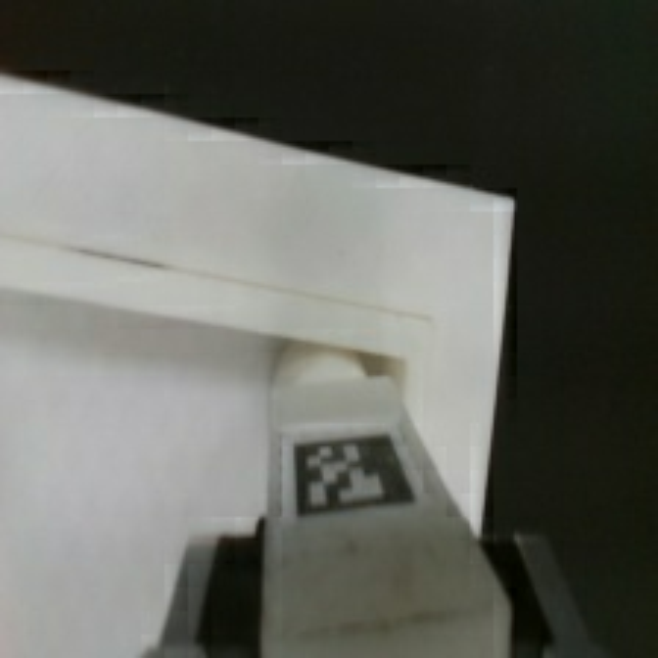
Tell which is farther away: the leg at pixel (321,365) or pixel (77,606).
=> pixel (77,606)
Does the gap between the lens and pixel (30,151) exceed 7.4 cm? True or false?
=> true
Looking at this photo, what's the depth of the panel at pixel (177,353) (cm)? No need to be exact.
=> 15
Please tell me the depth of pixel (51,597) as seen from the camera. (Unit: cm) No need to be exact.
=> 15
